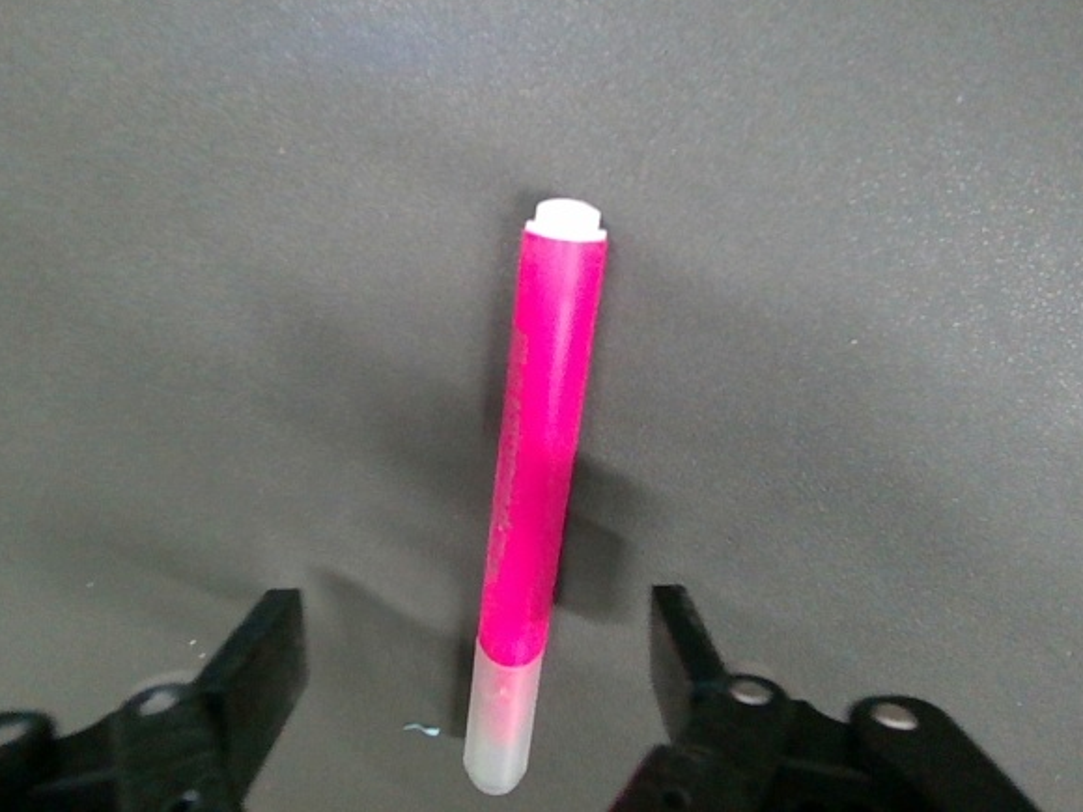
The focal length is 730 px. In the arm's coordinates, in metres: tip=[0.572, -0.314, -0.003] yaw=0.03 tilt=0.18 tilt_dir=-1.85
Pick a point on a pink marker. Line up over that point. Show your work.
Pink marker: pixel (548, 458)
Spot straight below the gripper: (479, 645)
Gap right in the image ≈ 0.017 m
Gap up in the image ≈ 0.052 m
Image right, in the arm's axes = (cos(yaw), sin(yaw)) = (cos(0.03), sin(0.03)) = (1.000, 0.030)
Image up, in the arm's axes = (-sin(yaw), cos(yaw)) = (-0.030, 1.000)
Move = gap right * image right + gap up * image up = 0.017 * (1.000, 0.030) + 0.052 * (-0.030, 1.000) = (0.015, 0.053) m
Target = tip + move = (0.572, -0.314) + (0.015, 0.053) = (0.587, -0.261) m
Length of the move = sqrt(0.015^2 + 0.053^2) = 0.055 m
Lined up to begin with (within 0.02 m)? 0.055 >= 0.02, so no
